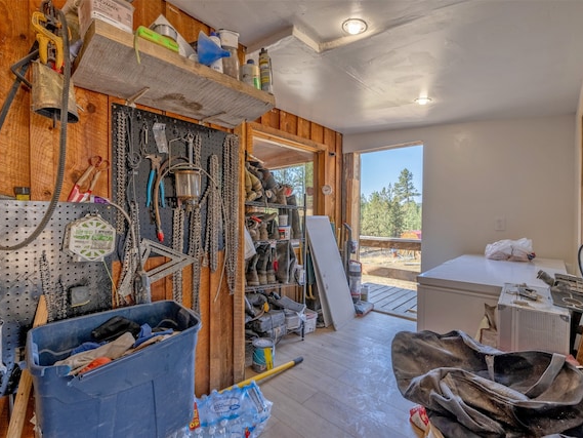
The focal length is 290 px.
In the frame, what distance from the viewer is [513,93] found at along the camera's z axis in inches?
102

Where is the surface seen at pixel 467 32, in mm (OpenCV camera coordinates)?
(1022, -1085, 1716)

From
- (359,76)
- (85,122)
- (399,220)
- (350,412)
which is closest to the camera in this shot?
(85,122)

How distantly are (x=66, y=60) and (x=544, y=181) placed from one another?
4.03 metres

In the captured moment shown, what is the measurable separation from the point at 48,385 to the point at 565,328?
5.97ft

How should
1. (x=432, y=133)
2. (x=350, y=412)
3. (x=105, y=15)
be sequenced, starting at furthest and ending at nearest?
(x=432, y=133) > (x=350, y=412) > (x=105, y=15)

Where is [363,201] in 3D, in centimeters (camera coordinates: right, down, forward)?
(116, -28, 476)

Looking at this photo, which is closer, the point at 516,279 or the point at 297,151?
the point at 516,279

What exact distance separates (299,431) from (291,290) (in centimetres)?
183

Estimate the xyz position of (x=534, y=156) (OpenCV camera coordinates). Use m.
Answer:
(2.55, -0.66, 3.14)

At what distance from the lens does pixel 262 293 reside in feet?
9.66

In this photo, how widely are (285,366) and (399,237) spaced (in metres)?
3.62

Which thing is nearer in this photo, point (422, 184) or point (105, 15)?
point (105, 15)

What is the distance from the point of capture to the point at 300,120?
3.37 metres

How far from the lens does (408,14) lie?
1558mm

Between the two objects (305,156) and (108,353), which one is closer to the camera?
(108,353)

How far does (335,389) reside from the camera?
80.4 inches

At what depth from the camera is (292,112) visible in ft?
10.4

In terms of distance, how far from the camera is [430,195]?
3663mm

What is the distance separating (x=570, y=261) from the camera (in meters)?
2.99

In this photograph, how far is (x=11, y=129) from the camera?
42.0 inches

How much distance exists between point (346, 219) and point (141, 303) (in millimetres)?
3143

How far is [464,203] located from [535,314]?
253 centimetres
